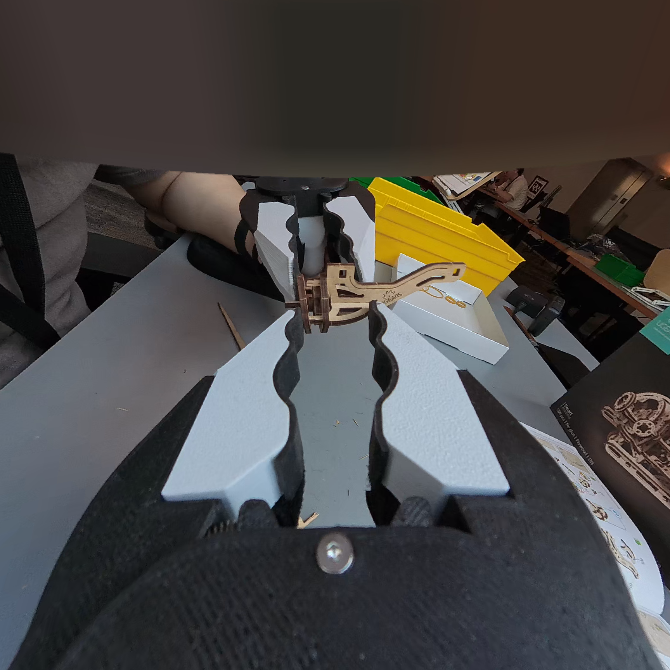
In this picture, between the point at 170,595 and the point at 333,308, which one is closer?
the point at 170,595

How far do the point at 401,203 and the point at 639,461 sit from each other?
596 millimetres

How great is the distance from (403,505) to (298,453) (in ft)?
0.105

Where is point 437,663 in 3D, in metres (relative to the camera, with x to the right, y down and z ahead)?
(0.013, 0.042, 0.039)

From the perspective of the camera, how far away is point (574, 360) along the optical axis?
1.846ft

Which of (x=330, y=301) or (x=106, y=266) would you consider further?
(x=106, y=266)

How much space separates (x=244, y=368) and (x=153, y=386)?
0.550 ft

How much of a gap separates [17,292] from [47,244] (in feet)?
0.132

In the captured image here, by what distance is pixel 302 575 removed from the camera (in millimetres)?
48

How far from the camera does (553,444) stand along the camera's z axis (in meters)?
0.342

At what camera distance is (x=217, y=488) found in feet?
0.210

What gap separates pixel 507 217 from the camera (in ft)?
10.860

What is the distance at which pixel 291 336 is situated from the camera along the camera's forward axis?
0.117 meters

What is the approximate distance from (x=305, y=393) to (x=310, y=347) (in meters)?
0.063

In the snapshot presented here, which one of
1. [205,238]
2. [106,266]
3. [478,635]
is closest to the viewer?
[478,635]

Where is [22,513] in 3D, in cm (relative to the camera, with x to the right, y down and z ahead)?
(-14.9, 8.5, 15.2)

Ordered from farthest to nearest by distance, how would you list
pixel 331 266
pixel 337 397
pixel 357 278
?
pixel 337 397, pixel 357 278, pixel 331 266

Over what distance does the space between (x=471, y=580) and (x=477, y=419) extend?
3.8cm

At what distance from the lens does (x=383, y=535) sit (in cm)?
5.2

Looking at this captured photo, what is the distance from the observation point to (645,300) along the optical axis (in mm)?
1642

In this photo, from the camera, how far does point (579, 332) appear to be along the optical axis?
106.13 inches

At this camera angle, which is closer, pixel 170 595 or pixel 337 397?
pixel 170 595

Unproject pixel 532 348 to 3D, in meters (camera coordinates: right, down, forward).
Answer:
(0.340, 0.024, 0.531)
